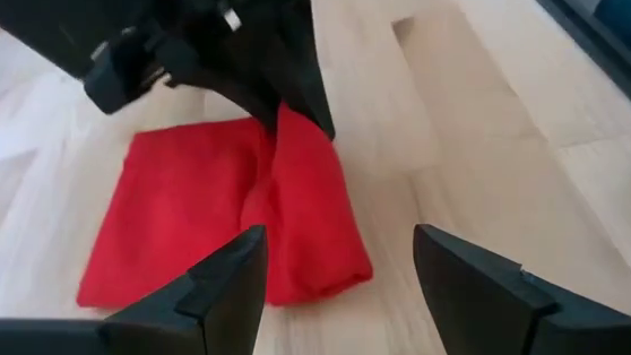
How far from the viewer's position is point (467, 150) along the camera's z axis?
198mm

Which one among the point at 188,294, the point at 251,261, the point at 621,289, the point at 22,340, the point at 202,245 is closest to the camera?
the point at 22,340

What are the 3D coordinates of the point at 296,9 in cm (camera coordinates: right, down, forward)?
(-0.9, -7.8, 17.2)

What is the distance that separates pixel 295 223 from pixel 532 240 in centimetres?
10.5

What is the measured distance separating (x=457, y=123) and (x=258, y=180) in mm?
118

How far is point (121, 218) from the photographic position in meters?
0.218

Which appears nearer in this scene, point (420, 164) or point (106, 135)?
point (420, 164)

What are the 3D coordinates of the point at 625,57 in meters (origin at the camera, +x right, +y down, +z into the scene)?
(0.177, -0.069, 0.213)

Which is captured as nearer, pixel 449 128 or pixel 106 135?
pixel 449 128

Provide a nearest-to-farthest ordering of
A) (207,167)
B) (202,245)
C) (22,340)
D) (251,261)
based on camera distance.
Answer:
(22,340) → (251,261) → (202,245) → (207,167)

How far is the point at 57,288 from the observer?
20.1cm

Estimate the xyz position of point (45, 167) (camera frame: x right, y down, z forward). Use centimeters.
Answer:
(-20.5, -0.7, 27.0)

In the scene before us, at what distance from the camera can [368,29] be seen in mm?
283

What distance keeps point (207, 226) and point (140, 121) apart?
0.129 meters

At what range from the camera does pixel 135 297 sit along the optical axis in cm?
18.4

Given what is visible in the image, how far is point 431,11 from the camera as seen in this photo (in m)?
0.279

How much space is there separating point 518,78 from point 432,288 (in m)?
0.179

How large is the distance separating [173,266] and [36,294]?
0.286ft

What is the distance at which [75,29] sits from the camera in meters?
0.124

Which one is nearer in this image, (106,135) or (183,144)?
(183,144)

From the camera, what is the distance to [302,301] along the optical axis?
165mm

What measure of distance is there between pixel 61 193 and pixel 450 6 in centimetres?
31.3

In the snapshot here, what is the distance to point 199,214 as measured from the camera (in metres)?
0.204
